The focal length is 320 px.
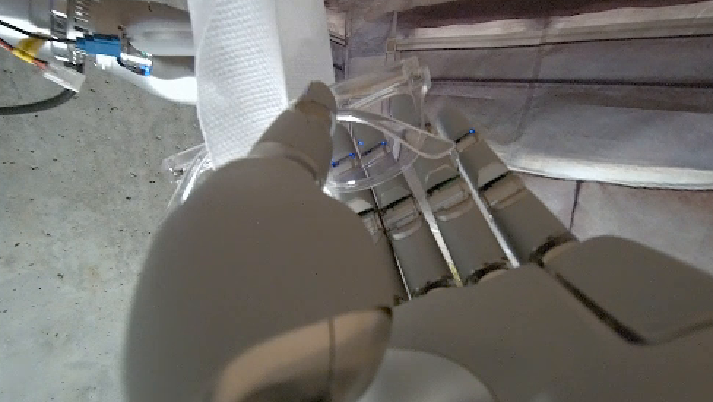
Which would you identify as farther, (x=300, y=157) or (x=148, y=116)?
(x=148, y=116)

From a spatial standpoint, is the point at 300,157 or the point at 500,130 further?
the point at 500,130

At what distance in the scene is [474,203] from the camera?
0.12m

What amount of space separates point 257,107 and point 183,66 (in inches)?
7.14

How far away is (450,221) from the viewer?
0.386ft

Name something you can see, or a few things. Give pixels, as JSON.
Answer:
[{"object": "strip", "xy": [234, 62]}]

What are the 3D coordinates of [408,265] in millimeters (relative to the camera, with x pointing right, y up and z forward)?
(19, -22, 117)

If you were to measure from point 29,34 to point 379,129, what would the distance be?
0.948 feet

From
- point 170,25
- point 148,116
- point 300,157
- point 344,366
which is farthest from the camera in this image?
point 148,116

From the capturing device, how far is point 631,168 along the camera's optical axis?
388 mm

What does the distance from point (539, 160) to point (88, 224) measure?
88.0cm

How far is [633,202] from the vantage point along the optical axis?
401 mm

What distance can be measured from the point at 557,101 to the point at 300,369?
51.3 centimetres

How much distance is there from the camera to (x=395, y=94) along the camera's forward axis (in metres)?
0.14

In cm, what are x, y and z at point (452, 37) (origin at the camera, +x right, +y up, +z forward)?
(17.0, 26.4, 56.6)

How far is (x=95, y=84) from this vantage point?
67.3 centimetres

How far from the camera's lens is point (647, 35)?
36.6 centimetres

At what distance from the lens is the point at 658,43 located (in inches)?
14.11
